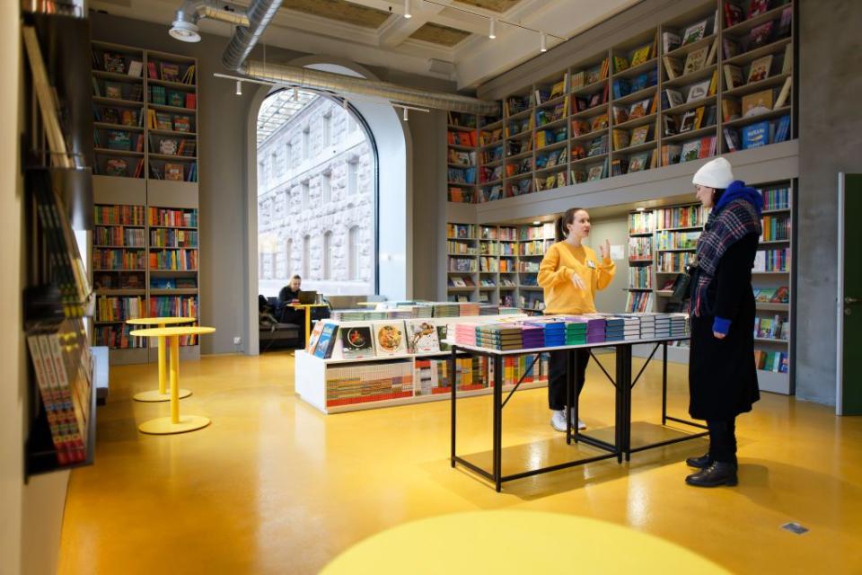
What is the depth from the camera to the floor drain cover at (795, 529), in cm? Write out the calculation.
Edges: (783, 524), (807, 532)
True span parallel to the image plane ≈ 11.7 cm
Apparent span = √((807 - 783)² + (532 - 524)²) = 25 px
Focal length ≈ 580 px
Distance from the camera = focal length × true span / apparent span = 580 × 11.7 / 25 = 271.4 cm
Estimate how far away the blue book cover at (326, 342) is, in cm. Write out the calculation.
Edges: (330, 322), (321, 358)
True span parallel to the image plane ≈ 33.5 cm
Apparent span = √((330 - 321)² + (358 - 322)²) = 37 px
Distance from the camera = focal length × true span / apparent span = 580 × 33.5 / 37 = 525.1 cm
